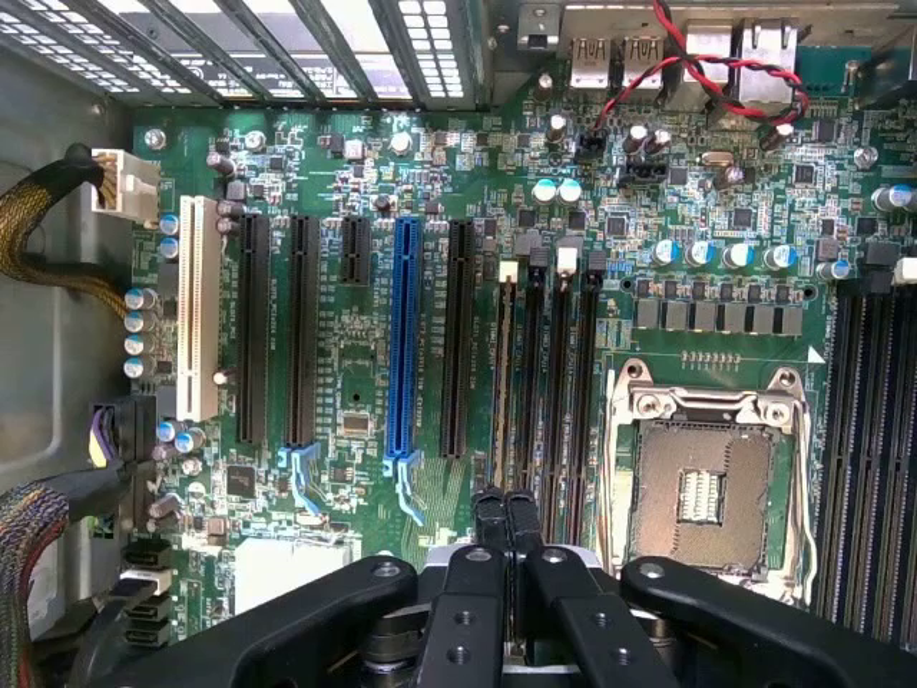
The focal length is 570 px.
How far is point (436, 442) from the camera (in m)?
0.224
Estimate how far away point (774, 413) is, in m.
0.207
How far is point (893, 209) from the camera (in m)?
0.203
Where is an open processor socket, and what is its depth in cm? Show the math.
Pixel: (702, 489)
Edge pixels: (601, 474), (807, 486)
Span in pixels = sqrt((807 - 601)^2 + (486 - 474)^2) = 206 px
True span: about 7.6 cm
Depth = focal length * true span / span in pixels = 570 * 7.6 / 206 = 21.0 cm
